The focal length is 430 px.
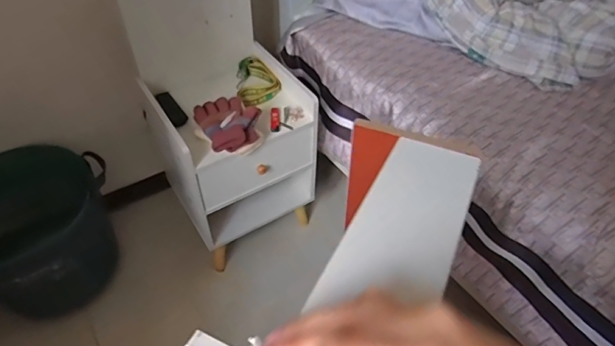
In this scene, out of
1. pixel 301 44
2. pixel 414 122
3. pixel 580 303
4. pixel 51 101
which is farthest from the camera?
pixel 301 44

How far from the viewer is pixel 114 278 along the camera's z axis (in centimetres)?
111.9

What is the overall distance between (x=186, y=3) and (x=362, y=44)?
40.9 cm

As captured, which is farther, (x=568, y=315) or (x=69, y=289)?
(x=69, y=289)

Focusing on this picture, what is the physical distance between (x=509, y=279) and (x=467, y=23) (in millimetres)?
532

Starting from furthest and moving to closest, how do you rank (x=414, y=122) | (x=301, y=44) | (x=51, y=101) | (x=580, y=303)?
(x=301, y=44), (x=51, y=101), (x=414, y=122), (x=580, y=303)

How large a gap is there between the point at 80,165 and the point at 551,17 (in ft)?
3.658

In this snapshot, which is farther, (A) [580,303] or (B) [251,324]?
(B) [251,324]

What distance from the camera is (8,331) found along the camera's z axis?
38.20 inches

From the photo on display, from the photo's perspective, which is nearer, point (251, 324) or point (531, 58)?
point (531, 58)

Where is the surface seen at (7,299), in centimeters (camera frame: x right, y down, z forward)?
(-68.4, 28.8, 98.6)

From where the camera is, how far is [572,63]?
2.940 feet

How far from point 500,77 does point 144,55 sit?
0.789 metres

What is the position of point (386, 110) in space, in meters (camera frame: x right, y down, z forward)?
(0.167, -0.132, 0.915)

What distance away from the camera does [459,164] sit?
39.3 cm

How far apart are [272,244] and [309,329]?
3.422 feet

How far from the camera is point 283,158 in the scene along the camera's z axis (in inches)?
41.06

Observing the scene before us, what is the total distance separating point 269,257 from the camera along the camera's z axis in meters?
1.258

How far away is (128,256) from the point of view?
1141mm

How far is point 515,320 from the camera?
803mm

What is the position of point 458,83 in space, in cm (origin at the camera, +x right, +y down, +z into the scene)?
(32.5, -19.2, 93.0)

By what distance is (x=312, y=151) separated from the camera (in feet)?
3.551

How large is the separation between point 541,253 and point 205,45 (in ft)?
2.692
